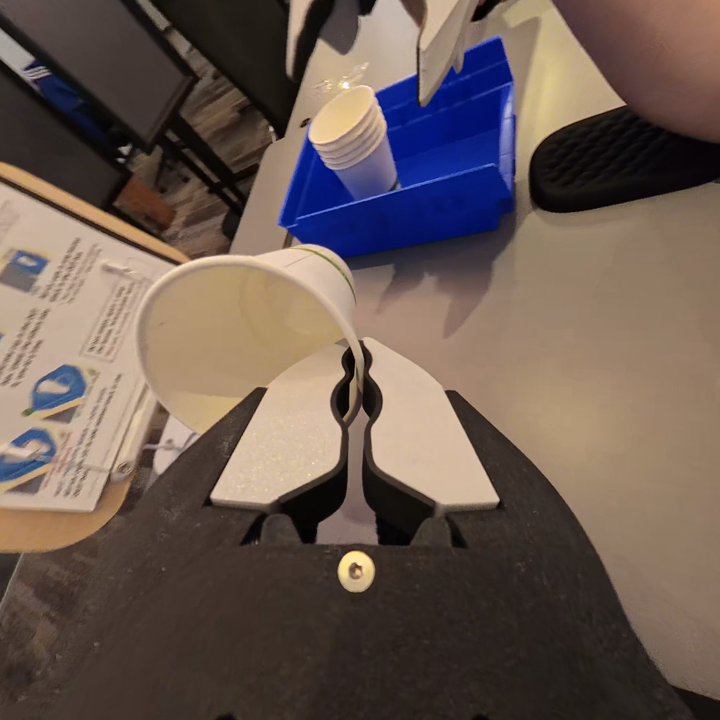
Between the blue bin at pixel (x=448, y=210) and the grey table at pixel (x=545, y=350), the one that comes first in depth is the grey table.
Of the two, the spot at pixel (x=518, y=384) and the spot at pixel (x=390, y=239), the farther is the spot at pixel (x=390, y=239).
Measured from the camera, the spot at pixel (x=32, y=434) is 28.1 cm away.
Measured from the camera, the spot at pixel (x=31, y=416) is 28.2 cm away.
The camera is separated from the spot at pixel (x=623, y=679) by 4.0 cm.
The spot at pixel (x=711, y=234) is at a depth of 27.9 cm.
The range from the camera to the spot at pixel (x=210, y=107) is 341.4 cm.
